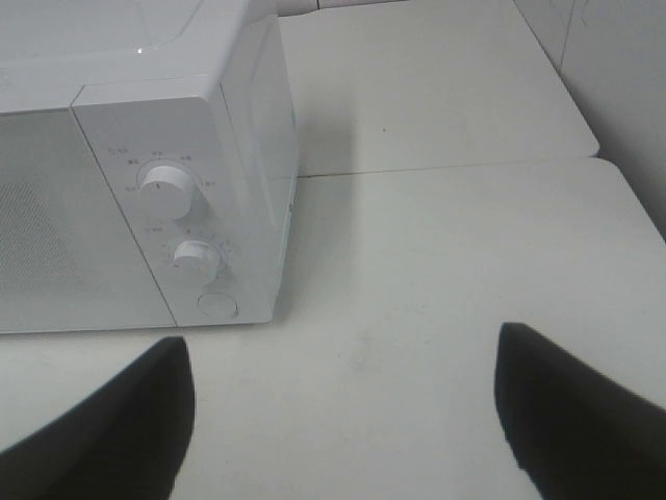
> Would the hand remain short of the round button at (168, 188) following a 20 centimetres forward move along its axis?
yes
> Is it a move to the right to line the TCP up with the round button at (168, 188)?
no
